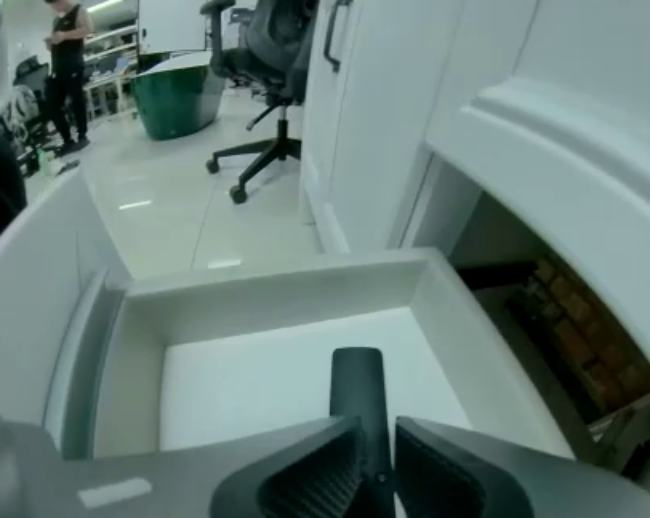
Find the depth of the surface at (x=490, y=186). In inches, please.
I'd say 3.6 inches.

Say the depth of the surface at (x=232, y=235). In inches, please.
Depth: 34.0 inches.

Are the camera and the surface at (x=396, y=146) separated by more than 10 inches? (Y/N)
N

Please tell me the depth of the surface at (x=170, y=442) as seen from the camera. In inches, please.
About 4.4 inches from the camera.

Tell me: the surface at (x=221, y=240) or the surface at (x=264, y=301), which is nearer the camera?
The surface at (x=264, y=301), by the look of it.

Work out how far the surface at (x=285, y=451) is from the camera's viewpoint. In inches, please.
Around 2.4 inches.

Between the surface at (x=490, y=186) and the surface at (x=232, y=235), how far is it? In inches, please.
34.3 inches

